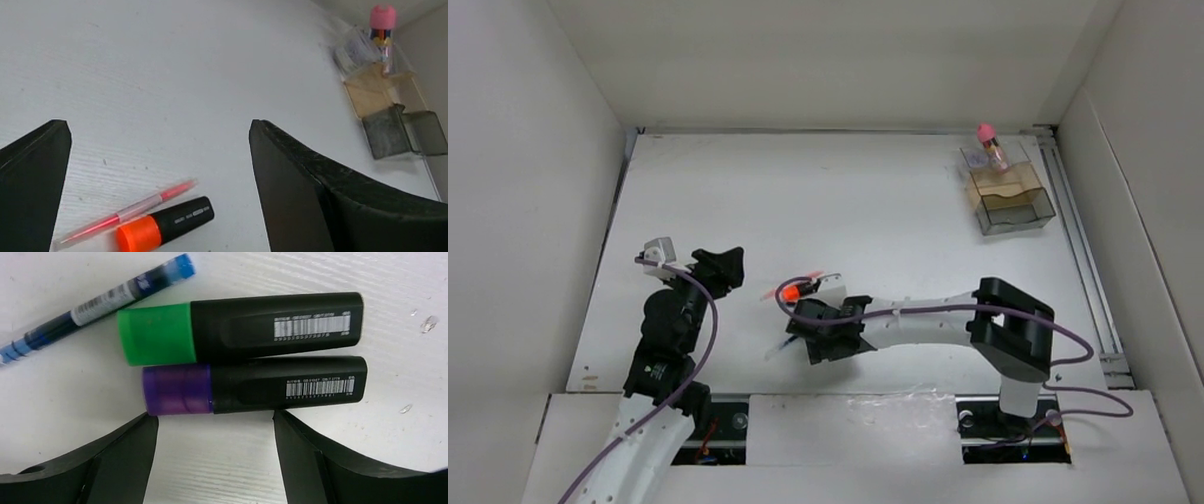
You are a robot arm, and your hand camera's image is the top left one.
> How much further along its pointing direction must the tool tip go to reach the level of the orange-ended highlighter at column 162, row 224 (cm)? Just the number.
3.6
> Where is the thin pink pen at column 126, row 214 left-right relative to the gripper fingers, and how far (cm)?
3.4 to the left
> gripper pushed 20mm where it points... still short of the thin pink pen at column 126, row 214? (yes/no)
Yes.
